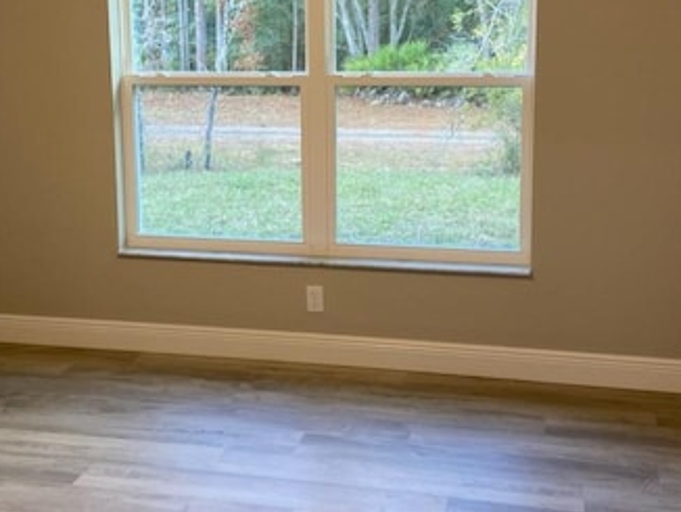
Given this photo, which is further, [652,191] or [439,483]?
[652,191]

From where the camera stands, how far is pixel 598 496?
2.92 metres

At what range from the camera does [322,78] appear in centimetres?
376

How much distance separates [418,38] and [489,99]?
364 mm

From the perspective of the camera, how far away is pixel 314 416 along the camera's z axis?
345cm

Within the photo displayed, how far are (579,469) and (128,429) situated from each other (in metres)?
1.52

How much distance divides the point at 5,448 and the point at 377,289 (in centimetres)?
153

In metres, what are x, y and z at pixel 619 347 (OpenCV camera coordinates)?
(1.06, 0.34, 3.71)

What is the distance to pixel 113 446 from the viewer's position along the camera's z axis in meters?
3.22

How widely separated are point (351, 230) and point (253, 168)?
489 millimetres

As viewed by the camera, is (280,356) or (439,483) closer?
(439,483)

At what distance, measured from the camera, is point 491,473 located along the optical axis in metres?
3.05

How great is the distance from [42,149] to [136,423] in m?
1.32

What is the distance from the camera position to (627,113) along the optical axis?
347 cm

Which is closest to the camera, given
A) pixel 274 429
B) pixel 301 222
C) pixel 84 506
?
pixel 84 506

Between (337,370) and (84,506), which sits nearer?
(84,506)

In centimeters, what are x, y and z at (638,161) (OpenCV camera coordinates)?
(109, -35, 351)

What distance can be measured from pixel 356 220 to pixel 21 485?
1.67 meters

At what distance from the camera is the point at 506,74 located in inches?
143

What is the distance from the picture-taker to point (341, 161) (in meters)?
3.86

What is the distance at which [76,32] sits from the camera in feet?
12.5

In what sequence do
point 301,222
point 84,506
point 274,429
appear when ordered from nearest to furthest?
point 84,506
point 274,429
point 301,222

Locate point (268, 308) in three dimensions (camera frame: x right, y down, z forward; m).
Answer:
(-0.30, 0.22, 3.97)
